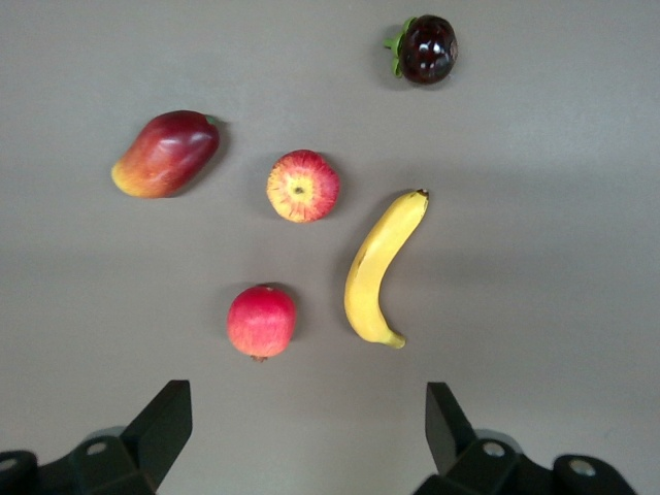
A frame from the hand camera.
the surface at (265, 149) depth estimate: 444 mm
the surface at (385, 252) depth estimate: 433 mm
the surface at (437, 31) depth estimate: 365 mm
